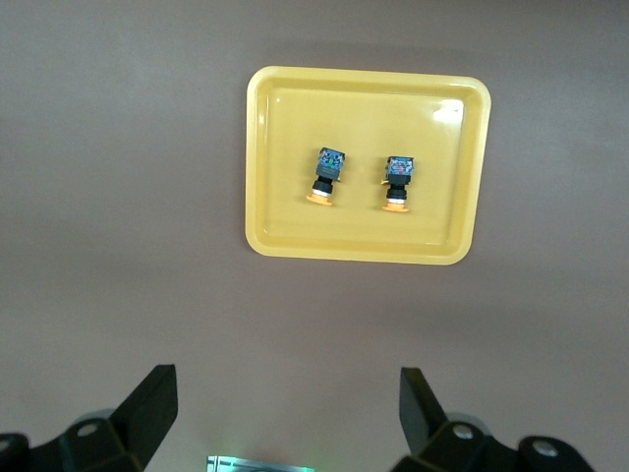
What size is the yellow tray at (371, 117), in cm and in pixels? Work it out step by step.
Physical size ≈ 33.3 cm
Edges: (246, 159), (481, 172)
Apparent size = √((481 − 246)² + (172 − 159)²) = 235 px
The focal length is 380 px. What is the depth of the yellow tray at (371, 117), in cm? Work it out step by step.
Distance from the camera = focal length × physical size ÷ apparent size = 380 × 33.3 ÷ 235 = 53.8 cm
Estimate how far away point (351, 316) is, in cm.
61.2
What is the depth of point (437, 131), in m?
0.549
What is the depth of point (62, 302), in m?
0.613
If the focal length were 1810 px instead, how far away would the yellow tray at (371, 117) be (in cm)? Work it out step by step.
Distance from the camera = focal length × physical size ÷ apparent size = 1810 × 33.3 ÷ 235 = 256.5 cm
